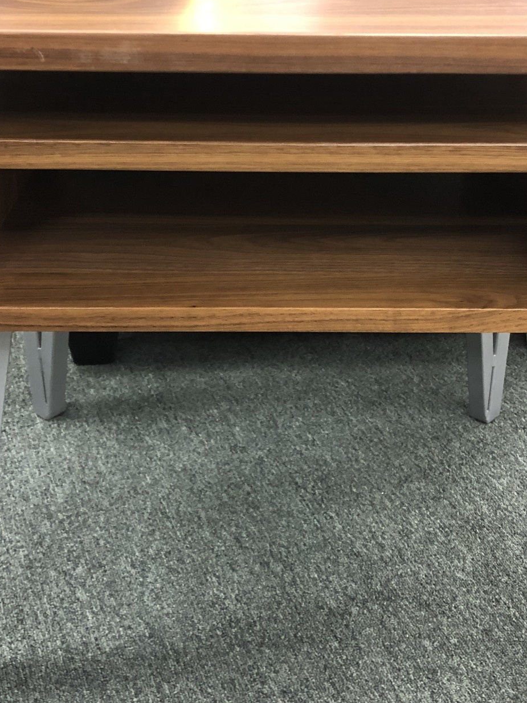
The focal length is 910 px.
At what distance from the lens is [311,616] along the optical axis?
89cm

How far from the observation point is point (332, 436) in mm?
1152

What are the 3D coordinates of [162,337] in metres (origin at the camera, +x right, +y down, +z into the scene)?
(-0.15, -0.02, 1.38)

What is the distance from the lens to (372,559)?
96 centimetres

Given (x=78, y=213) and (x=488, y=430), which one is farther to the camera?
(x=488, y=430)

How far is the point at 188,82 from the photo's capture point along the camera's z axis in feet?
2.49

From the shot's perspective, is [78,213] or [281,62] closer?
[281,62]

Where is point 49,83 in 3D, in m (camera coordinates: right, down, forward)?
(-0.17, -0.22, 0.73)

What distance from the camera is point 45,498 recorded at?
104 centimetres

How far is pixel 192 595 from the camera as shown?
92 centimetres

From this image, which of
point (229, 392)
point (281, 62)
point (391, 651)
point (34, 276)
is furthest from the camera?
point (229, 392)

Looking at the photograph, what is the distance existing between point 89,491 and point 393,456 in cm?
36

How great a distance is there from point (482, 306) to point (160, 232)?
28cm

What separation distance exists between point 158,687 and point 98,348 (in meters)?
0.57

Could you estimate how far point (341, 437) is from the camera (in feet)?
3.77

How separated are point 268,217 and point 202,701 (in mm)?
424

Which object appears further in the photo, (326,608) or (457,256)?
(326,608)

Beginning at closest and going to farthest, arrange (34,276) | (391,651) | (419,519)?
(34,276)
(391,651)
(419,519)

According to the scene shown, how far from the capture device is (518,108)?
671 millimetres

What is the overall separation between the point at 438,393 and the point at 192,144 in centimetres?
73

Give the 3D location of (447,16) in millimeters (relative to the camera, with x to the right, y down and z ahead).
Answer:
(123, -225, 592)

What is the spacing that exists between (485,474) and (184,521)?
0.36 meters

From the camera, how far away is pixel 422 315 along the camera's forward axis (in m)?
0.66
